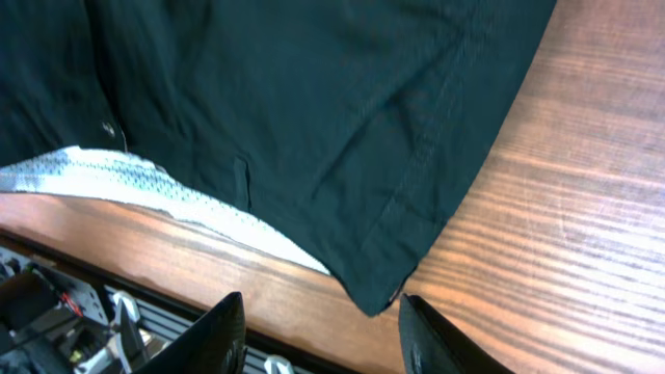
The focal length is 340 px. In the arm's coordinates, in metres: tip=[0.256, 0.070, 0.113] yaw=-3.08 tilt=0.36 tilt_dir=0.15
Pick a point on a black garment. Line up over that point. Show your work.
Black garment: pixel (317, 108)
Spot straight below the gripper: (402, 160)
Gap right in the image ≈ -0.053 m
Gap up in the image ≈ 0.025 m
Image right, in the arm's axes = (cos(yaw), sin(yaw)) = (cos(-3.08), sin(-3.08)) = (-0.998, -0.062)
Image up, in the arm's axes = (-sin(yaw), cos(yaw)) = (0.062, -0.998)
Move = gap right · image right + gap up · image up = -0.053 · (-0.998, -0.062) + 0.025 · (0.062, -0.998) = (0.054, -0.022) m
Goal = tip + move = (0.256, 0.070) + (0.054, -0.022) = (0.310, 0.048) m
Length of the move = √(0.054² + (-0.022)²) = 0.058 m
Lined up already (within 0.02 m)? 0.058 ≥ 0.02, so no
